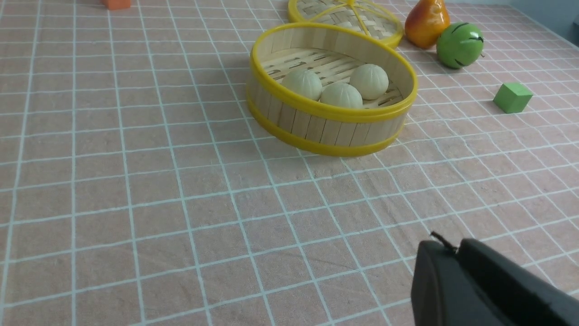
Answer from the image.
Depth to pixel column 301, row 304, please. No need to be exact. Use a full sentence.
By my estimate, pixel column 301, row 304 is 36 centimetres from the camera.

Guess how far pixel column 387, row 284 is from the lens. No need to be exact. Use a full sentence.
In this image, the depth of pixel column 387, row 284 is roughly 39 centimetres.

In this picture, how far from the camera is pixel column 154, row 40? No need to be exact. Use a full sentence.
In this image, the depth of pixel column 154, row 40 is roughly 64 centimetres.

